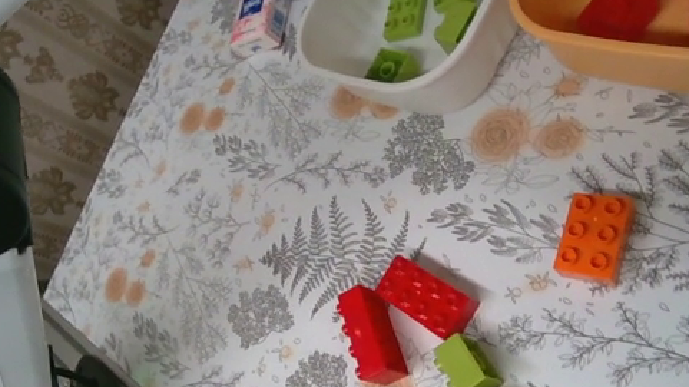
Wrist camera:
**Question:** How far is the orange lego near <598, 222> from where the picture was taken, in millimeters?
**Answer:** 314 millimeters

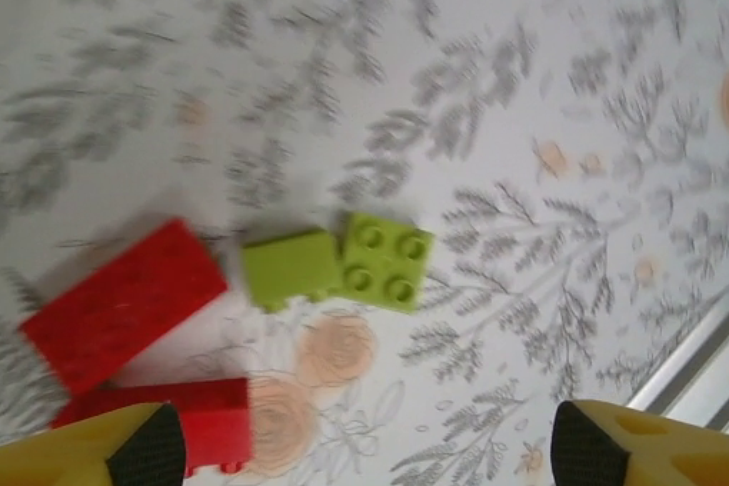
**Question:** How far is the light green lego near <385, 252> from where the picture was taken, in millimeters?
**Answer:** 203 millimeters

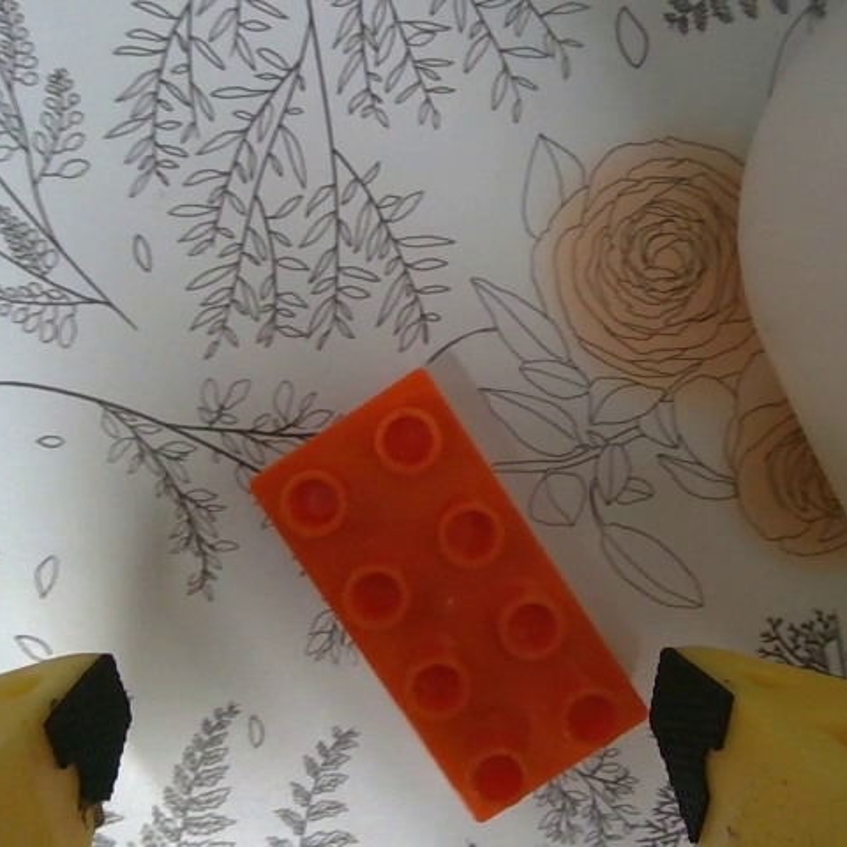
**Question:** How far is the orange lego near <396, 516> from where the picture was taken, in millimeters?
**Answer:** 101 millimeters

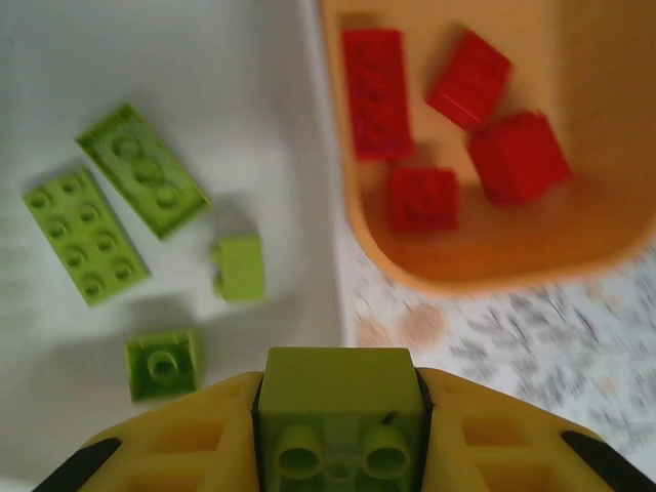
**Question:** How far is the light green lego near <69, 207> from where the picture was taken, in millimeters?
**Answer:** 194 millimeters

